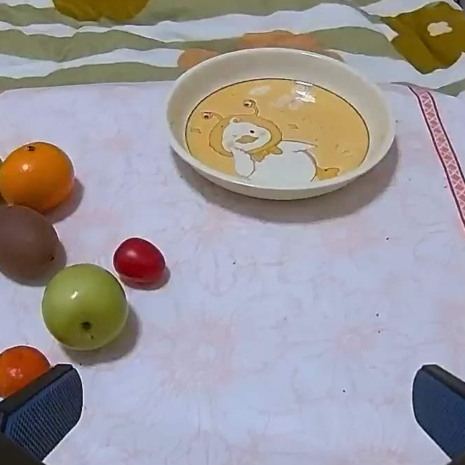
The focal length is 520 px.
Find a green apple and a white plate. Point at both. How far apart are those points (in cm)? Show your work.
Green apple: at (83, 297), depth ≈ 30.0 cm
White plate: at (245, 65), depth ≈ 48.6 cm
Difference across the image ≈ 23.0 cm
Depth difference = 48.6 - 30.0 = 18.6 cm
Distance = √(difference across the image² + depth difference²) = √(23.0² + 18.6²) = 29.6 cm
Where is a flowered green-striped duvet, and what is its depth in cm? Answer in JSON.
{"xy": [117, 12], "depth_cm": 95.2}
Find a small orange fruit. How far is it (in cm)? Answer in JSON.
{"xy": [36, 175], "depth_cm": 36.9}
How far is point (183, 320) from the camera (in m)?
0.341
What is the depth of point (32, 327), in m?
0.335
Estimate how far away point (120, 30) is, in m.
0.906
